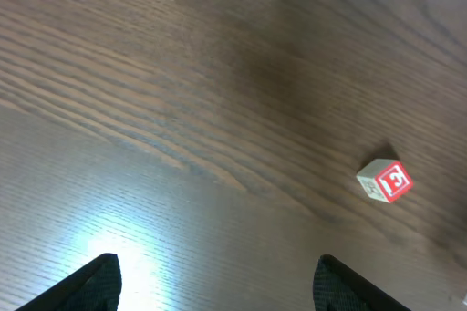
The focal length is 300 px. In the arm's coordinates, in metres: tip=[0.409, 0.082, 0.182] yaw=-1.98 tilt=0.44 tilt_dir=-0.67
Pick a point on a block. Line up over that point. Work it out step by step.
Block: at (383, 178)
Going straight down, the gripper lands at: (190, 192)
Offset right in the image ≈ 0.177 m
Offset up in the image ≈ 0.017 m
Image right, in the arm's axes = (cos(yaw), sin(yaw)) = (cos(-1.98), sin(-1.98)) = (-0.398, -0.917)
Image up, in the arm's axes = (-sin(yaw), cos(yaw)) = (0.917, -0.398)
Move = offset right × image right + offset up × image up = 0.177 × (-0.398, -0.917) + 0.017 × (0.917, -0.398) = (-0.055, -0.169) m
New position = tip + move = (0.409, 0.082) + (-0.055, -0.169) = (0.354, -0.087) m
Length of the move = √((-0.055)² + (-0.169)²) = 0.178 m
Lined up already (within 0.02 m)? 0.178 ≥ 0.02, so no
